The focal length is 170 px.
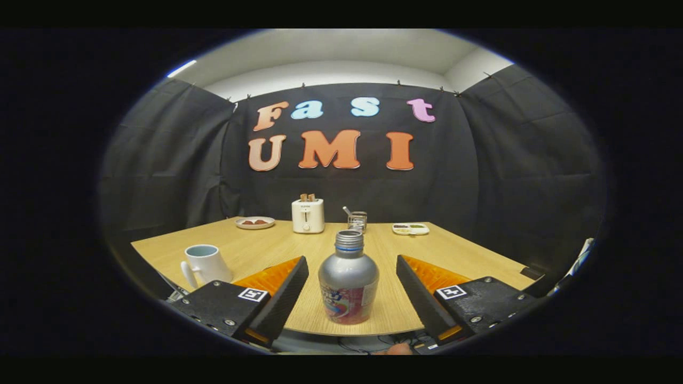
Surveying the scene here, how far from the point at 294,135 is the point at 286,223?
63.3 cm

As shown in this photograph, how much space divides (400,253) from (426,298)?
45.7 centimetres

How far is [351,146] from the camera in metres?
0.969

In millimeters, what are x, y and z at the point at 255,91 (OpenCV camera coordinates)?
(-856, -1120, 1150)

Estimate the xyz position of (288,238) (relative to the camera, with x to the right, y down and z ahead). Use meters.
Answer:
(-0.239, 0.205, 0.659)

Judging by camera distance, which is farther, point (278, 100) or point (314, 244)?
point (278, 100)

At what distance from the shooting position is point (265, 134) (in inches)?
40.78

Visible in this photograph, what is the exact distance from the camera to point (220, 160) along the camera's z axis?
1021 millimetres

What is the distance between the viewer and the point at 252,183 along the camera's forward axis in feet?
3.431

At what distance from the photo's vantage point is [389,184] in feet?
3.093

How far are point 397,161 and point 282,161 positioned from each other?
2.312 feet

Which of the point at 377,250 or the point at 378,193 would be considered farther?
the point at 378,193

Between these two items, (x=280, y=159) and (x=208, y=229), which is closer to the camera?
(x=208, y=229)

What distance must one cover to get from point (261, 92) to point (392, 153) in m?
1.336

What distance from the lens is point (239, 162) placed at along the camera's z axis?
3.543 feet

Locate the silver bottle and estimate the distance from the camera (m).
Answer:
(348, 285), 0.162 m

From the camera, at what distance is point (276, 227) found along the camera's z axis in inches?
32.05

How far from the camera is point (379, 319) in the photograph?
0.195 m

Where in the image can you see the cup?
(205, 263)
